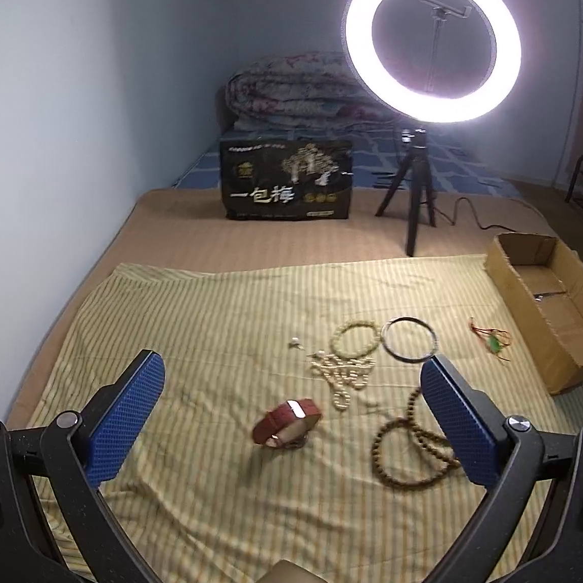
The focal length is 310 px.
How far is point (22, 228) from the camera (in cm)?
30.9
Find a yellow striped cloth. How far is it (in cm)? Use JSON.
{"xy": [213, 507], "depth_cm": 20.7}
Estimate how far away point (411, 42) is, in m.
0.34
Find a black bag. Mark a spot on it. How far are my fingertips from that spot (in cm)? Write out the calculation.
Where the fingertips would meet: at (288, 347), depth ~ 13.1 cm
Black bag: at (269, 179), depth ~ 53.6 cm
Forward = object depth - fingertip depth = 53.6 - 13.1 = 40.5 cm
Right of the fingertips ~ -3.3 cm
Down from the fingertips ~ -18.8 cm
Total distance = sqrt(forward**2 + right**2 + down**2) = sqrt(40.5**2 + (-3.3)**2 + (-18.8)**2) = 44.8 cm
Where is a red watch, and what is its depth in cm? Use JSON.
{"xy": [283, 425], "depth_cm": 22.8}
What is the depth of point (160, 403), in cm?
28.8
